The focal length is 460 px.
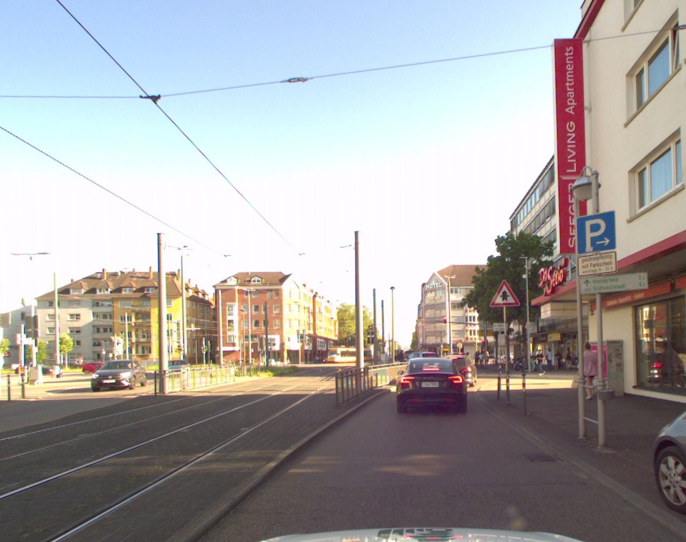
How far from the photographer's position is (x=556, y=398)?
42.9 ft

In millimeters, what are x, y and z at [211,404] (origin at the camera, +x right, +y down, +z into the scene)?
(-3915, 4030, 14196)

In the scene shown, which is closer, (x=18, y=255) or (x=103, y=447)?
(x=103, y=447)

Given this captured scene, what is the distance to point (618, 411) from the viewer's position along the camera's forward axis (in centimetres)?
978

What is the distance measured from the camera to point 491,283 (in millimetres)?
36734

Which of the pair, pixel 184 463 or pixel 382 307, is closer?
pixel 184 463

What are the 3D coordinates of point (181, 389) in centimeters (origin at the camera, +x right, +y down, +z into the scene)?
(-663, 497, 1993)

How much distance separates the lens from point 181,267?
57047 millimetres

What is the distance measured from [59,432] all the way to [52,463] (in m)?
3.68

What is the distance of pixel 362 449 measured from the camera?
7.19m

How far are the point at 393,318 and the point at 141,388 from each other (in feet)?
44.6

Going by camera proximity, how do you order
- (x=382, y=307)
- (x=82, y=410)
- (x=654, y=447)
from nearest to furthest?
(x=654, y=447) < (x=82, y=410) < (x=382, y=307)

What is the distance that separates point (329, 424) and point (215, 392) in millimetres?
11744

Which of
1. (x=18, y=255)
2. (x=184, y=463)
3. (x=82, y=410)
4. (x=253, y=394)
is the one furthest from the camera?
(x=18, y=255)

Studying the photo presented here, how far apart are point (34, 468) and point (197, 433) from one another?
2.92 meters

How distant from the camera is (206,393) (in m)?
19.3

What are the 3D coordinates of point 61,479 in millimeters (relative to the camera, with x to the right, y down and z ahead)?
(-3464, 2579, 5955)

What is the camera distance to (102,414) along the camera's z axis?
1298cm

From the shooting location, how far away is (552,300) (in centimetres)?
1636

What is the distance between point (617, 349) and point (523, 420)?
5.83m

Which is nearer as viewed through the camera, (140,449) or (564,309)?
(140,449)

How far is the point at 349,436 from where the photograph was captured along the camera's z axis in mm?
8333

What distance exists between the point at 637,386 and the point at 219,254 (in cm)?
1596
